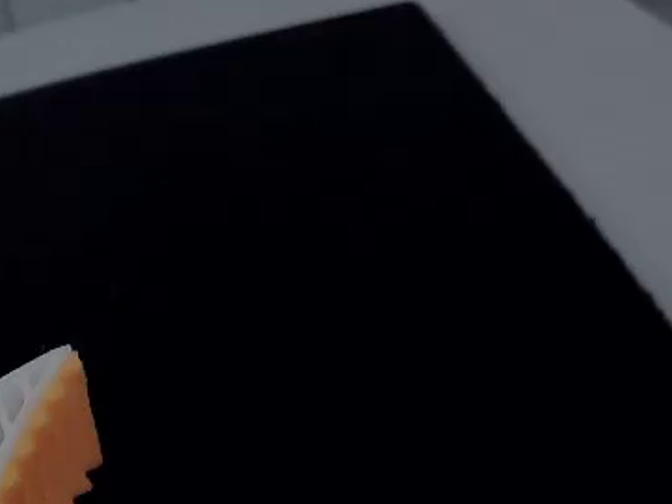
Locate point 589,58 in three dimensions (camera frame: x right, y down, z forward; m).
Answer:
(0.194, -0.150, 0.770)

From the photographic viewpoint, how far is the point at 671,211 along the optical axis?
0.559m

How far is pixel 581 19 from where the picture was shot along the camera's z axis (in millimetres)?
851

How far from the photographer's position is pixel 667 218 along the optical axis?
55.3 centimetres

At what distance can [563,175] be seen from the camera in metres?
0.613

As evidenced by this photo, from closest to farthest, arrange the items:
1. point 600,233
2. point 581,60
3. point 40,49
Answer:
1. point 600,233
2. point 581,60
3. point 40,49

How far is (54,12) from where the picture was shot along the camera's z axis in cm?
337.1

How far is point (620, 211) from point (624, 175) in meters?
0.042

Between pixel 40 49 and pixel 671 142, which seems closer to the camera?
pixel 671 142

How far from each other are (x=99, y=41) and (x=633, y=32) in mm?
520

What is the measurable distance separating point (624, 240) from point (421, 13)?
1.273ft

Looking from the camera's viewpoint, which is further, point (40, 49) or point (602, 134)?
point (40, 49)

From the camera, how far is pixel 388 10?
88.8 centimetres

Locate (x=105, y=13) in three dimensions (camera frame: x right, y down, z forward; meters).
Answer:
(-0.261, -0.260, 1.085)

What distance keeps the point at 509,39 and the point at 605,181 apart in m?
0.265

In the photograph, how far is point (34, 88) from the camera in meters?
0.867

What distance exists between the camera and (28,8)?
10.961 feet

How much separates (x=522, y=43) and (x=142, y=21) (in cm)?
42.3

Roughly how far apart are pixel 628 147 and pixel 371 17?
1.050 feet

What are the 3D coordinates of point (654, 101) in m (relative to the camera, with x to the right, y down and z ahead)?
(0.221, -0.105, 0.687)

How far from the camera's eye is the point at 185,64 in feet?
2.770

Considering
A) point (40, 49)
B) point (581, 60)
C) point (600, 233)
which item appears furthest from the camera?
point (40, 49)

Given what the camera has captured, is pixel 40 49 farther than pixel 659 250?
Yes
